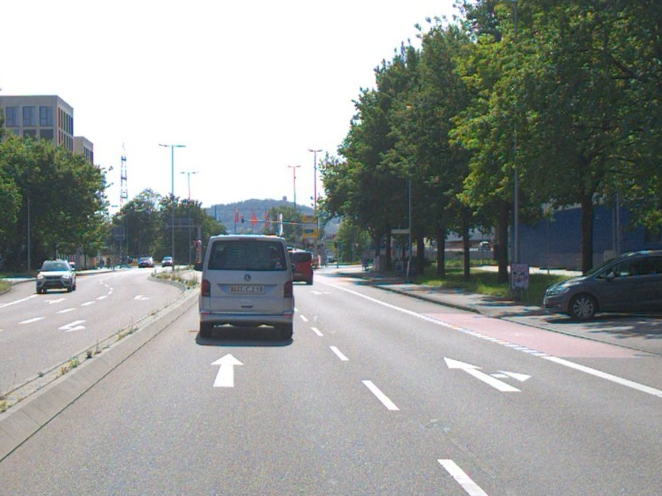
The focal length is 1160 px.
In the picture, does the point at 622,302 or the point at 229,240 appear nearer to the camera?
the point at 229,240

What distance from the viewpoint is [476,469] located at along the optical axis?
8.78 metres

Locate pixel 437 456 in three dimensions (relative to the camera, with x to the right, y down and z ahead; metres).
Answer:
(0.84, 1.58, 9.27)

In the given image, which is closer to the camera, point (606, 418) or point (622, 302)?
point (606, 418)

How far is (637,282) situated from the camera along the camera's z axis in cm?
3037

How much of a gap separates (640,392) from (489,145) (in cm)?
3093

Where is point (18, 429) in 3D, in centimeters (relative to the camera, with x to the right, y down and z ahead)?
(-261, 144, 955)

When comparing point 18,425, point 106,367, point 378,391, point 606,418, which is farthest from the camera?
point 106,367

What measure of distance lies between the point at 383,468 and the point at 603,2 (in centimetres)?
3169

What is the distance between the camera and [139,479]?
26.5 ft

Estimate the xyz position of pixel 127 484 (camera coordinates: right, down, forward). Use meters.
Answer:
(-1.39, 1.55, 7.90)

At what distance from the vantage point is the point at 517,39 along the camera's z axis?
42363 millimetres

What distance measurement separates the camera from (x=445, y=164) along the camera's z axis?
62.2 m

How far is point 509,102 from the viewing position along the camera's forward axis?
136ft

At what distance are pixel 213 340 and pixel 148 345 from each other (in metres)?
1.93

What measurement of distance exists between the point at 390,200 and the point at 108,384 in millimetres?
63003

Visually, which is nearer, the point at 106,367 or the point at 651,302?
the point at 106,367

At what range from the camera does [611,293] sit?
3041cm

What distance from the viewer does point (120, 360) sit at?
16.8 m

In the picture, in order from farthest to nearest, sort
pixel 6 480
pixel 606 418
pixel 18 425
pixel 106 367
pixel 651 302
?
1. pixel 651 302
2. pixel 106 367
3. pixel 606 418
4. pixel 18 425
5. pixel 6 480

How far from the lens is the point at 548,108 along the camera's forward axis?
36.8 m

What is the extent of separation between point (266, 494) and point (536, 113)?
36484 millimetres

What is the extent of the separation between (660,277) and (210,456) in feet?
76.2
